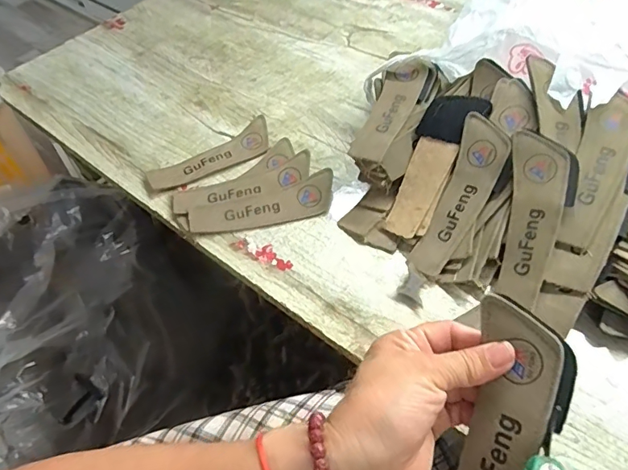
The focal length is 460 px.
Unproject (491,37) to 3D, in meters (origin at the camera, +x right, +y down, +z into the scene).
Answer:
(0.183, -0.204, 0.470)

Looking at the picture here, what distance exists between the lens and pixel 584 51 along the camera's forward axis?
0.429 metres

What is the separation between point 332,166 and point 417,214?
0.128 meters

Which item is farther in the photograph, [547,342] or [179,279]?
[179,279]

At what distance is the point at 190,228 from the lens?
0.470 meters

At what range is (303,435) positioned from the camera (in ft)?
0.786

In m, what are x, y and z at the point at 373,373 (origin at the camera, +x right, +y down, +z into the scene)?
(0.033, 0.077, 0.252)

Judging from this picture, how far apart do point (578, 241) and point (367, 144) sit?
0.670ft

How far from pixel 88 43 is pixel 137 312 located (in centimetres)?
43.8

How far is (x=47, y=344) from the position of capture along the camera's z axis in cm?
69.8

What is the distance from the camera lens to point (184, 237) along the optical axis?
1.552 ft

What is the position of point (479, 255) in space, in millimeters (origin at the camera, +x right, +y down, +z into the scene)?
(148, 18, 407)

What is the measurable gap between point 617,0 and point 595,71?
0.093 meters

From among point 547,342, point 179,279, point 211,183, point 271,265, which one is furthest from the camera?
point 179,279

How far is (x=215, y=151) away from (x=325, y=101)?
161 mm

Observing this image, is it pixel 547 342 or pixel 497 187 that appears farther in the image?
pixel 497 187

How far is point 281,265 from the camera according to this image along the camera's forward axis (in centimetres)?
44.4

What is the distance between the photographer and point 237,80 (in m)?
0.635

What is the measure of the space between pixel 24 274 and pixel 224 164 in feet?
1.687

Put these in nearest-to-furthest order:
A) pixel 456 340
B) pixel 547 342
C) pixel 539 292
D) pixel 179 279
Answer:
pixel 547 342 < pixel 456 340 < pixel 539 292 < pixel 179 279

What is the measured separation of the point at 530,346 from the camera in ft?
0.839

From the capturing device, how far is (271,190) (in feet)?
1.617

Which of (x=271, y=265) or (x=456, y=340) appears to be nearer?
(x=456, y=340)
